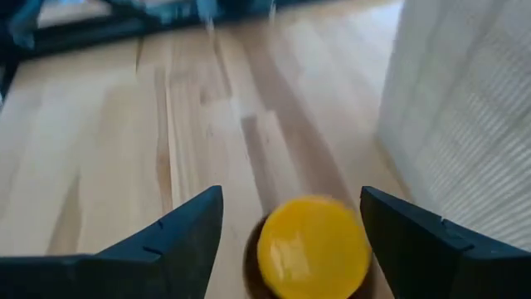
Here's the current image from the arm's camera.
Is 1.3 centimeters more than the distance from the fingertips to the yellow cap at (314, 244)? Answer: nope
